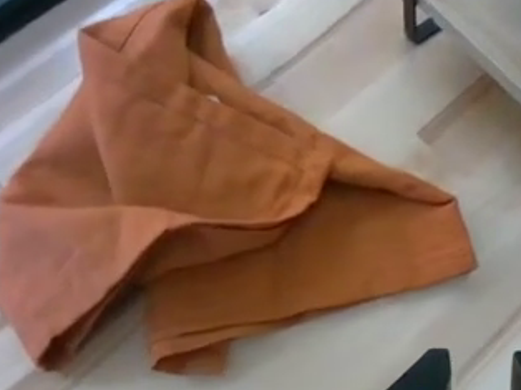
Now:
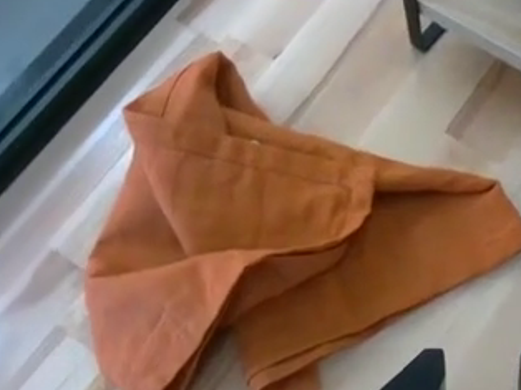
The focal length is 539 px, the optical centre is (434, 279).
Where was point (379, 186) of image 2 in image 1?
[332, 175]
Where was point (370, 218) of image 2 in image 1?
[315, 206]
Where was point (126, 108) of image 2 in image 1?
[85, 31]
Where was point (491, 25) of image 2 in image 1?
[485, 36]
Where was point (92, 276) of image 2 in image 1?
[4, 200]
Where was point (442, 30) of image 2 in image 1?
[437, 28]
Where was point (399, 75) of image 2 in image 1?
[385, 62]
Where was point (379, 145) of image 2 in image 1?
[346, 131]
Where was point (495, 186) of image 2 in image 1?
[452, 202]
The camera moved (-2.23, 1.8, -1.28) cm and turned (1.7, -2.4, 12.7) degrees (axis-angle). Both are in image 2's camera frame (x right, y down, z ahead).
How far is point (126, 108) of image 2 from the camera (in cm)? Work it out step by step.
Same point in image 1: (85, 31)
Lens distortion: too large to triangulate
Depth ≈ 32.4 cm
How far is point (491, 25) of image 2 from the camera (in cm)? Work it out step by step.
Same point in image 1: (485, 36)
Lens distortion: small
Without the rotation = (485, 36) rotated by (-1.7, 2.4, -12.7) degrees = (454, 47)
Parallax in x = 454 - 491 = -37 px
Pixels from centre = 454 - 434 = 20 px
Depth = (focal length · move right - pixels from centre · move ahead) / parallax = (539 · (-2.23) - 20 · (-1.28)) / (-37) = (-1201.97 - (-25.6)) / (-37) = -1176.37 / (-37) = 31.8 cm
